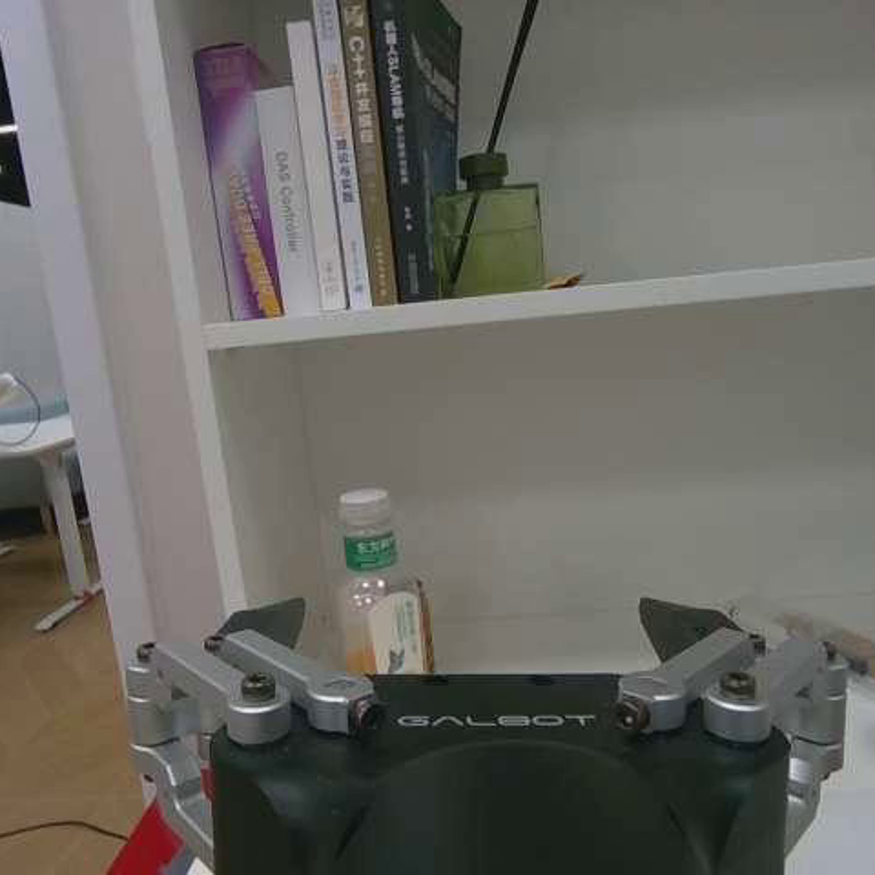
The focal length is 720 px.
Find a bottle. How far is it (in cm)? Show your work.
Location: (383, 611)
Edge pixels: (338, 586), (414, 579)
Apparent span = √((414 − 338)² + (586 − 579)²) = 76 px
Physical span ≈ 6.1 cm
Depth = focal length × physical span ÷ apparent span = 720 × 6.1 ÷ 76 = 57.8 cm
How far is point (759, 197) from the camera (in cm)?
69.5
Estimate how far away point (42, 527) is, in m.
4.349
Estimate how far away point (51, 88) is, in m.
0.722
